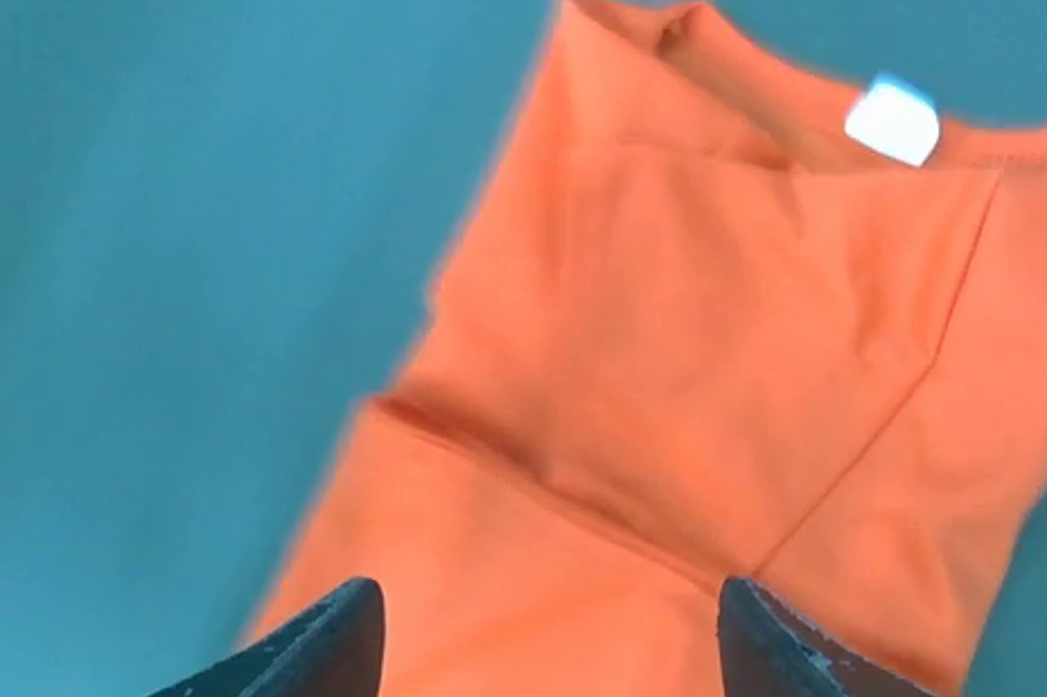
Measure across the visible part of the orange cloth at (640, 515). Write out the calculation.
Actual span ≈ 20.5 cm
Edges: (388, 391), (961, 672)
Span in the image = √((961 - 388)² + (672 - 391)²) = 638 px
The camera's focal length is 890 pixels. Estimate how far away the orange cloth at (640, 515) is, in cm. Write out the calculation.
Distance from the camera = focal length · actual span / span in the image = 890 · 20.5 / 638 = 28.6 cm
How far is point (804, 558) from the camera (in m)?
0.259
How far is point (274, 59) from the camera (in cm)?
35.0
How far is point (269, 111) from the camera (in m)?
0.348
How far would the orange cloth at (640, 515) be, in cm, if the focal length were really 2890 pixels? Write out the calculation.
Distance from the camera = focal length · actual span / span in the image = 2890 · 20.5 / 638 = 92.9 cm
